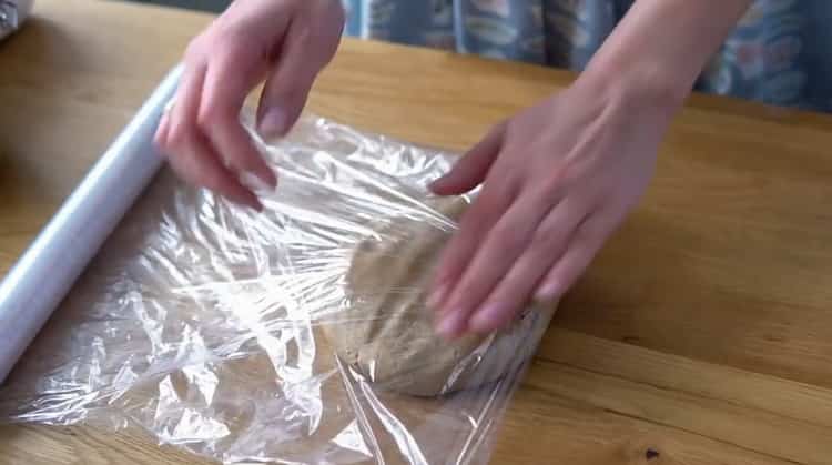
Input: what depth is the ball of dough at
In cm, please. Format: JSON
Output: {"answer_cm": 78.5}
Input: Next, the distance between the ball of dough @ <405, 315> and the spot at pixel <22, 372>. In cm, please. Format: JSON
Output: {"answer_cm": 22.9}
Input: i need the depth for the spot at pixel <278, 262>
In cm, please. Format: JSON
Output: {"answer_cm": 85.3}
Input: How far is the spot at pixel <611, 144> away from the spot at pixel <278, 262> in cm? Format: JSON
Output: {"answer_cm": 23.7}
Input: is the spot at pixel <22, 372> further away than 200 cm from cam
Format: JSON
Output: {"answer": false}
Input: Can you tell if the spot at pixel <611, 144> is more than 100 cm away from the camera? Format: JSON
Output: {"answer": false}
